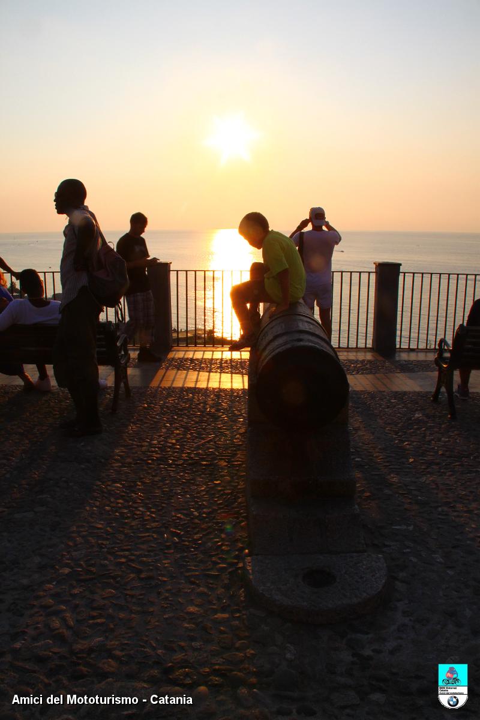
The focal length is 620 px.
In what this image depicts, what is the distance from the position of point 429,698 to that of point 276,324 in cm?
270

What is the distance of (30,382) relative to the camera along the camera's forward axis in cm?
794

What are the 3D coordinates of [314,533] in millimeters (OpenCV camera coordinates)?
(475, 1101, 3938)

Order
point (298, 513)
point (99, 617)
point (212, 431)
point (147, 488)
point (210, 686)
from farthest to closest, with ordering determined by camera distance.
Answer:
point (212, 431) > point (147, 488) > point (298, 513) > point (99, 617) > point (210, 686)

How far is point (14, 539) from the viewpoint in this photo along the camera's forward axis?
13.6 ft

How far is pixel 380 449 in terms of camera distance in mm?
5934

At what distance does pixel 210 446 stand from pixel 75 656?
3.10 meters

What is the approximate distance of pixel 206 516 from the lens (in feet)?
14.8

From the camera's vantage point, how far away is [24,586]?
3576 mm

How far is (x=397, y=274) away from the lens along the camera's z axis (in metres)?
10.9

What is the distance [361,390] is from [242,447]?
9.54 feet

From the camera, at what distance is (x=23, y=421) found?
22.0 feet

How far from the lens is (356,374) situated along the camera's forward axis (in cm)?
935

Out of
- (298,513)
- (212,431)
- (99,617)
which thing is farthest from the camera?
(212,431)

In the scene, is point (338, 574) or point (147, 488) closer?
point (338, 574)

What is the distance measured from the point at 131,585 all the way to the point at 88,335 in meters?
2.87

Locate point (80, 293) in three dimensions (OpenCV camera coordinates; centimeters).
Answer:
(-148, -62, 576)

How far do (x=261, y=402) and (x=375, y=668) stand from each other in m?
1.66

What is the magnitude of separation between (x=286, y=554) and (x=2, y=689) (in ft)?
5.68

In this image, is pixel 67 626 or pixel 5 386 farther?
pixel 5 386

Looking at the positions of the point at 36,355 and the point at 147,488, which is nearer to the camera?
the point at 147,488

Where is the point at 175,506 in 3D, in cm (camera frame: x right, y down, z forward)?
(-49, 111, 467)

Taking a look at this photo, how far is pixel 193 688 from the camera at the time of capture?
277cm
